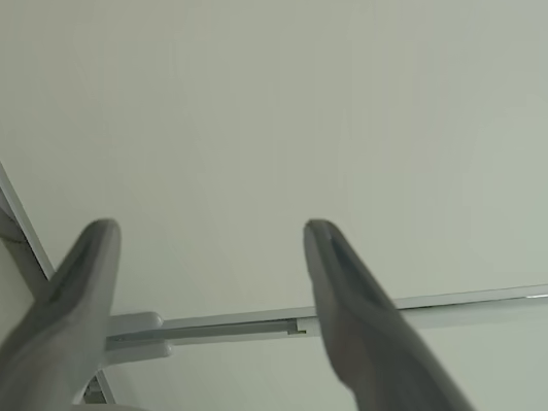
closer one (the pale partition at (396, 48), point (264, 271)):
The pale partition at (396, 48)
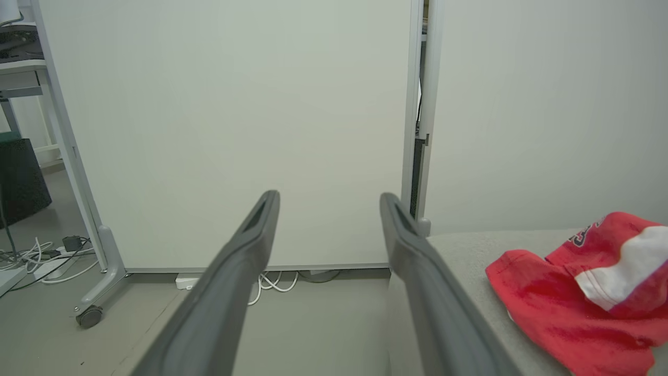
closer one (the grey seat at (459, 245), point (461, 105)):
The grey seat at (459, 245)
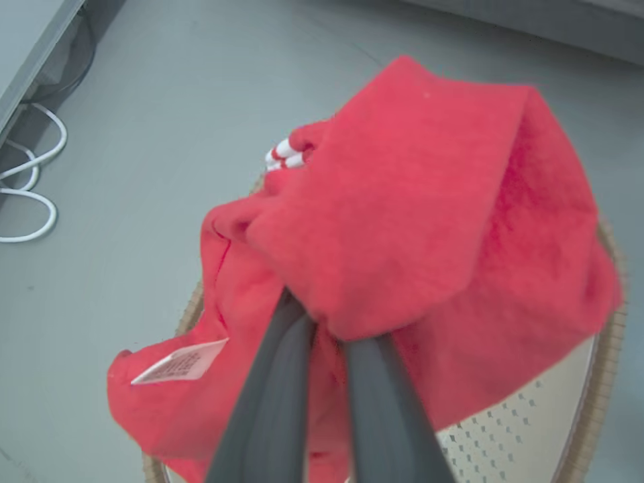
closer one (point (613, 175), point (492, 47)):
Point (613, 175)
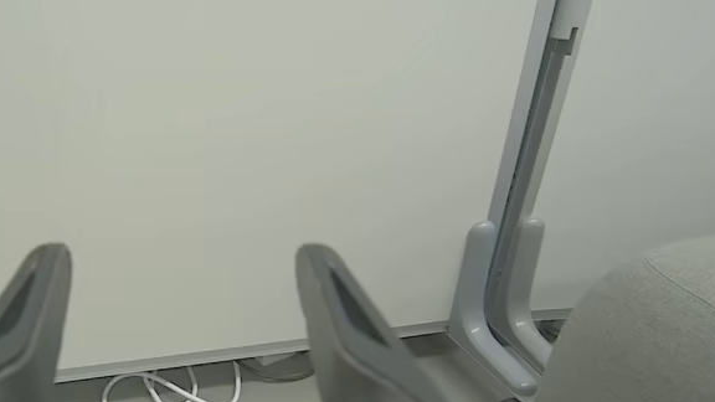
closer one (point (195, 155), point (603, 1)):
Point (195, 155)
